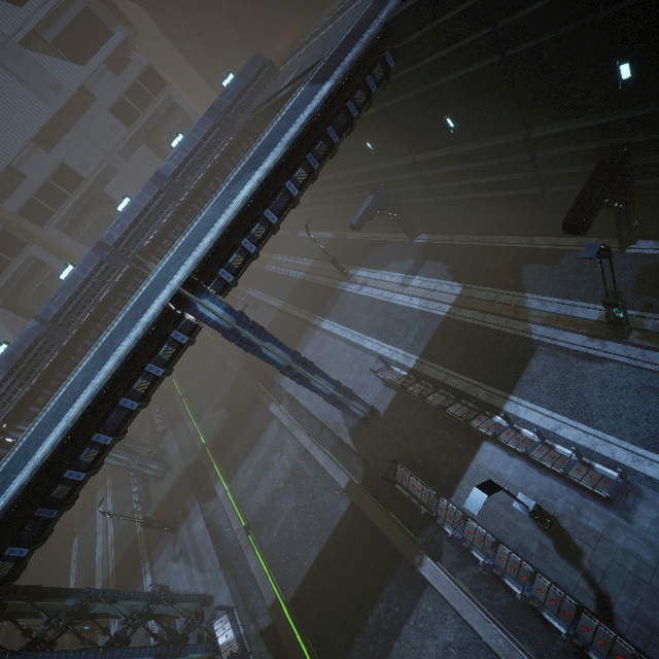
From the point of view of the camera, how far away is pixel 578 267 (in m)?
15.2

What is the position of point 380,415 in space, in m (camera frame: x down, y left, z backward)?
(4.61, -2.73, -17.66)

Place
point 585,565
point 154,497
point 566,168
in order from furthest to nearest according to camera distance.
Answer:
point 154,497 → point 566,168 → point 585,565

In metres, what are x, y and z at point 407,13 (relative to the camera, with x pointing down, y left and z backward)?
(-11.36, -2.80, -11.86)

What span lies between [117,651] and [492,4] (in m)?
26.5

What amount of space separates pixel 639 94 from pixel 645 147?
1.81 metres

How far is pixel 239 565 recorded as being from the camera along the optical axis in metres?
19.2

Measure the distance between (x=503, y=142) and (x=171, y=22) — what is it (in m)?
51.7

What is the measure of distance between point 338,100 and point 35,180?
140ft

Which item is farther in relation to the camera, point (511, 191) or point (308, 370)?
point (511, 191)

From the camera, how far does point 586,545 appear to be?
10297mm

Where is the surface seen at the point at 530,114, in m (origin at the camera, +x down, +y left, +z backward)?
(-8.18, -7.67, -12.55)

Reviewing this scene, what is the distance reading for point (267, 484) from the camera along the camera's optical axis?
71.2 ft

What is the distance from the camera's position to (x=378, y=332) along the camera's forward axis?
69.3ft

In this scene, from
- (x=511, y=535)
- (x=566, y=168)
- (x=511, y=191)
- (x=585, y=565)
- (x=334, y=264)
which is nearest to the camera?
(x=585, y=565)

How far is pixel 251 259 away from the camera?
40.4ft

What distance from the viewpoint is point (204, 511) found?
22.9 m

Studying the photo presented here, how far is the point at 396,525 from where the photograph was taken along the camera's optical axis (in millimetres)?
14516

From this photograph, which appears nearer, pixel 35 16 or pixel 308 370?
pixel 308 370

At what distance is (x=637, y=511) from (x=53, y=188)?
179ft

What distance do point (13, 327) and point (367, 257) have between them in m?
42.7

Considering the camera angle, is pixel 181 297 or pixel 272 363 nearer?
pixel 181 297

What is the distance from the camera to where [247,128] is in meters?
24.5
